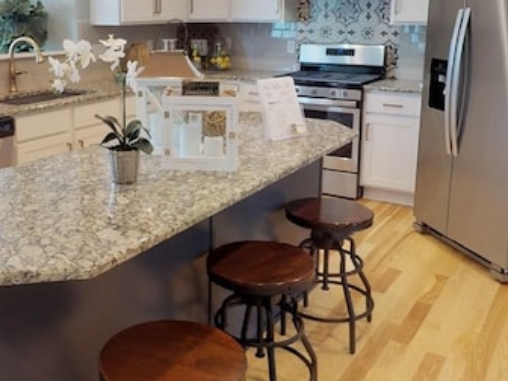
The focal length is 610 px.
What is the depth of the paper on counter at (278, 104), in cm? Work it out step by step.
Opposite edges: (275, 77), (286, 139)
Physical size ~ 29.2 cm
Apparent size = sqrt((286 - 275)**2 + (139 - 77)**2) = 63 px
Distance = focal length * physical size / apparent size = 610 * 29.2 / 63 = 282.7 cm
